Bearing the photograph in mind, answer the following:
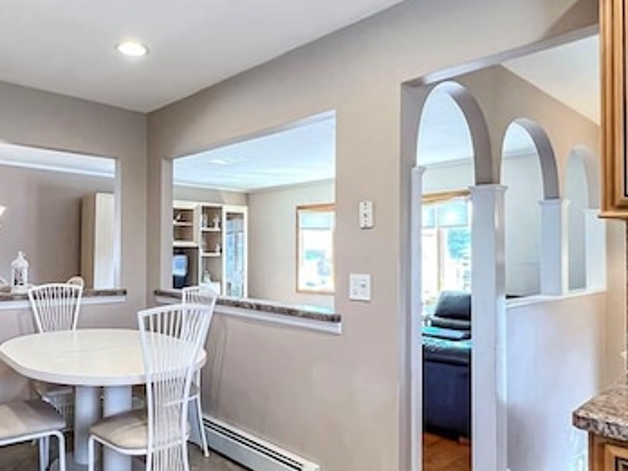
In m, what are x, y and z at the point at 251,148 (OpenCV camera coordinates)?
(-0.69, -0.90, 5.42)

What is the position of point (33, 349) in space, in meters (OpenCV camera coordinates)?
(-1.48, 0.60, 2.46)

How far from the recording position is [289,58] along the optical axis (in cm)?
289

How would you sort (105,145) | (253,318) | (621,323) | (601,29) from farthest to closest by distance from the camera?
(621,323) > (105,145) > (253,318) > (601,29)

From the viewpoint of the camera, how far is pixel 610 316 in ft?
15.8

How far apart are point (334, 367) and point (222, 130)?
5.45ft

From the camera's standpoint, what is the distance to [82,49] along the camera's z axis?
2.69 m

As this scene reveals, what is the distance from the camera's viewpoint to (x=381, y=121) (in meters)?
2.45

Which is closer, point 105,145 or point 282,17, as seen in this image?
point 282,17

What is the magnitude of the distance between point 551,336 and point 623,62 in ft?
8.72

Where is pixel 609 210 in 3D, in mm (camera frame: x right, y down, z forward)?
(805, -62, 1612)

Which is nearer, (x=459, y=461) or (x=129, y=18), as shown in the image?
(x=129, y=18)

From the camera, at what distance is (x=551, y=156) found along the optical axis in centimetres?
407

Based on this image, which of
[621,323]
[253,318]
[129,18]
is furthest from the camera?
[621,323]

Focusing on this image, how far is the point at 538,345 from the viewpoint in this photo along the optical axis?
3.67 metres

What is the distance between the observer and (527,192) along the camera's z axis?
625 cm

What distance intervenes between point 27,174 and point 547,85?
17.6 ft

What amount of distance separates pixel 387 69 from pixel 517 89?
147 cm

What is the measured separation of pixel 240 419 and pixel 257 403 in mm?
213

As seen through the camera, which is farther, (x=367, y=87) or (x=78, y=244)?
(x=78, y=244)

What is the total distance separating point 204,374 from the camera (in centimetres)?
341

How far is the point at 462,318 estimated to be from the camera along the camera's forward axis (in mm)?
5599

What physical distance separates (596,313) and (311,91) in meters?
3.24
